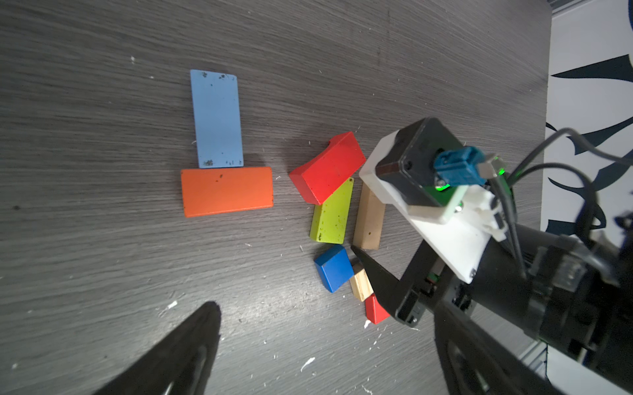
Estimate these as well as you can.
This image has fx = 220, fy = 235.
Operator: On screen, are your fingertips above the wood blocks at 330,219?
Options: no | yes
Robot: no
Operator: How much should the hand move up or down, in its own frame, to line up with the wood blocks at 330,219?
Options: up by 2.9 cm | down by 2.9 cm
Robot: down by 2.9 cm
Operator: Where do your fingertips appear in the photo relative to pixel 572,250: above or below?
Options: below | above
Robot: below
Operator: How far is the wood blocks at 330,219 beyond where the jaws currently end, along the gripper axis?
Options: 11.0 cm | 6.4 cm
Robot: 11.0 cm
